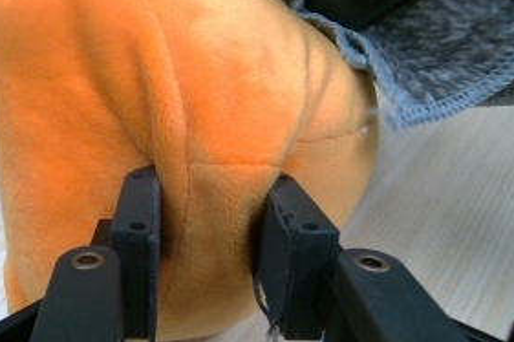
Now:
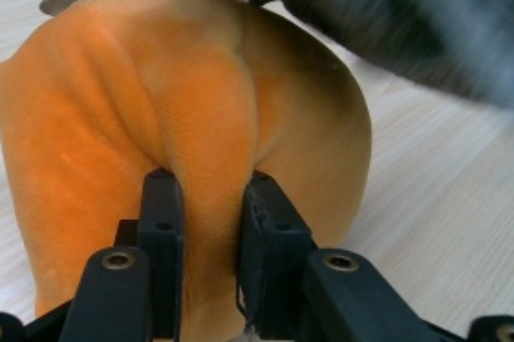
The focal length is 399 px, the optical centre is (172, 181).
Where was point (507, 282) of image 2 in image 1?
[482, 238]
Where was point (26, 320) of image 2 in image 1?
out of view
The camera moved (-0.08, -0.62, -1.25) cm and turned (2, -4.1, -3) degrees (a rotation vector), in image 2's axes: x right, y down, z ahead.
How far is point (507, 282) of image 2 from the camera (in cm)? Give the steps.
Same point in image 1: (482, 238)
Lens distortion: small
With the camera's turn undone = (482, 238) rotated by (-2, 4.1, 3) degrees = (529, 274)
Disparity in x = 529 - 507 = 22 px
Pixels from centre = 529 - 172 = 357 px
Depth = (focal length * move right - pixels from centre * move ahead) / disparity = (399 * (-0.08) - 357 * (-1.25)) / 22 = (-31.92 - (-446.25)) / 22 = 414.33 / 22 = 18.8 cm
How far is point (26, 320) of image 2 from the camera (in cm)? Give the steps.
Same point in image 1: out of view, so can't triangulate
Estimated depth ~ 16.5 cm
